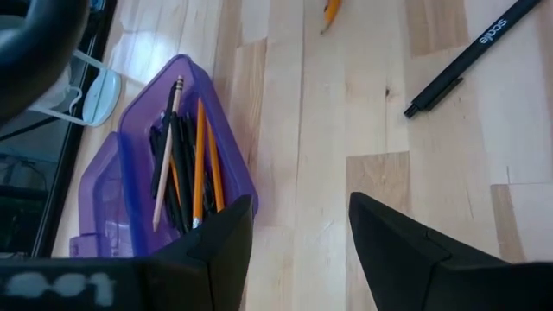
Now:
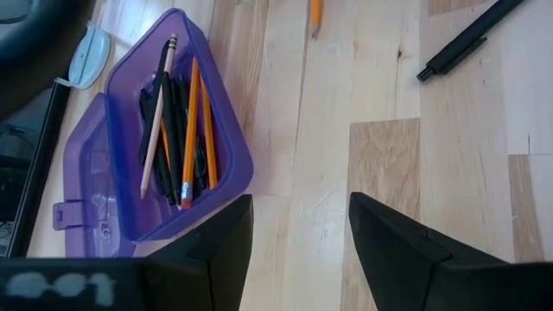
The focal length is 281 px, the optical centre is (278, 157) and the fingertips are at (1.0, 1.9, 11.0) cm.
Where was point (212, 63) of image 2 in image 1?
[216, 101]
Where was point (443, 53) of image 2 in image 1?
[426, 91]
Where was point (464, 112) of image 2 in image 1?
[448, 146]
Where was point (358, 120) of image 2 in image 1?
[353, 154]
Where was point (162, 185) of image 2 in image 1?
[173, 218]
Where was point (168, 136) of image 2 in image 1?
[177, 171]
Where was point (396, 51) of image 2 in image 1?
[384, 90]
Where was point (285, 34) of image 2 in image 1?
[283, 75]
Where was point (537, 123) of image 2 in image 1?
[514, 156]
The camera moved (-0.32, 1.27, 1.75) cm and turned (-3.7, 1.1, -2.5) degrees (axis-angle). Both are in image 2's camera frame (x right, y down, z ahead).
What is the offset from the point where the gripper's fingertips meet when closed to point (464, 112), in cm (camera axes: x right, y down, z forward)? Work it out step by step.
Same point in image 1: (448, 146)
Lens distortion: small
Corrected for the turn = (448, 146) rotated by (3.7, -1.1, 2.5) degrees = (442, 135)
Disparity in y = 135 − 112 = 23 px
Pixels from centre = 135 − 157 = -22 px
Depth = (focal length × move down − pixels from centre × move ahead) / disparity = (281 × 1.27 − (-22) × 1.75) / 23 = (356.87 − (-38.5)) / 23 = 395.37 / 23 = 17.2 cm
Right of the camera = (x − centre x) × depth / focal length = (464 − 278) × 17.2 / 281 = 11.4 cm
Down from the camera = (y − centre y) × depth / focal length = (112 − 157) × 17.2 / 281 = -2.8 cm
From the fingertips = (right, down, depth) − fingertips = (11.4, -2.8, 17.2) − (1.0, 1.9, 11.0) = (10.4, -4.7, 6.2) cm
Between the fingers? no
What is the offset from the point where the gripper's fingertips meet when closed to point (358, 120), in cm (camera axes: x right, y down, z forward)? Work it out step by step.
Same point in image 1: (353, 154)
Lens distortion: small
Corrected for the turn = (353, 154) rotated by (3.7, -1.1, 2.5) degrees = (348, 139)
Disparity in y = 139 − 120 = 19 px
Pixels from centre = 139 − 157 = -18 px
Depth = (focal length × move down − pixels from centre × move ahead) / disparity = (281 × 1.27 − (-18) × 1.75) / 19 = (356.87 − (-31.5)) / 19 = 388.37 / 19 = 20.4 cm
Right of the camera = (x − centre x) × depth / focal length = (358 − 278) × 20.4 / 281 = 5.8 cm
Down from the camera = (y − centre y) × depth / focal length = (120 − 157) × 20.4 / 281 = -2.7 cm
From the fingertips = (right, down, depth) − fingertips = (5.8, -2.7, 20.4) − (1.0, 1.9, 11.0) = (4.8, -4.6, 9.4) cm
Between the fingers? no
